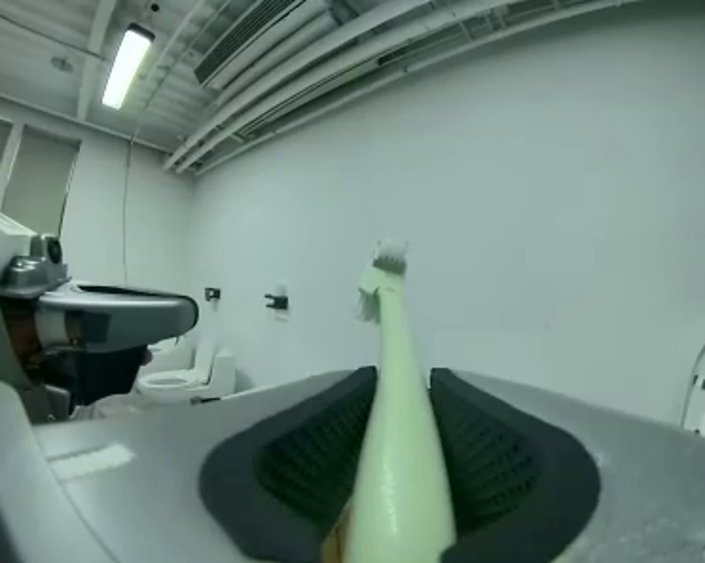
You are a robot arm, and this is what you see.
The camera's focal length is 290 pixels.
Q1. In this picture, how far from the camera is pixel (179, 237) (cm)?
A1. 342.6 centimeters

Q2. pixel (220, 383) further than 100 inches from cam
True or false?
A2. false

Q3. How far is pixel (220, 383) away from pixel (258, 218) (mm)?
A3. 1351 millimeters

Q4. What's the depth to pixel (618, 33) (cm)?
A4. 65.7 centimeters

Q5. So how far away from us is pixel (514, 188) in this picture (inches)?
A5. 42.5 inches

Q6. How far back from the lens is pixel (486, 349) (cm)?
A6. 117.6 centimeters

